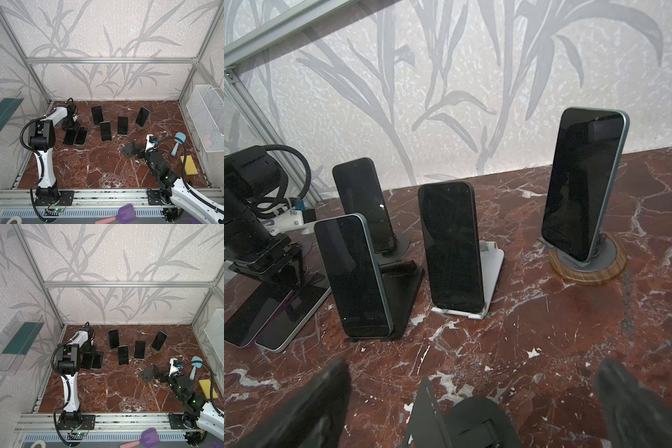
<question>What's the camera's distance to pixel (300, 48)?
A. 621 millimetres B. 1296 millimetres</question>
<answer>A.</answer>
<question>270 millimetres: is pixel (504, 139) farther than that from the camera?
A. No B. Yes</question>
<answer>B.</answer>
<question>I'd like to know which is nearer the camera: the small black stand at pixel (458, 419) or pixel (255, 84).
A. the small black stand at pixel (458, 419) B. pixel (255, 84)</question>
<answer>A.</answer>
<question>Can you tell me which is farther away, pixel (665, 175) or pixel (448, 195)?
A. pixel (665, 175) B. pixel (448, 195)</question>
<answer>A.</answer>
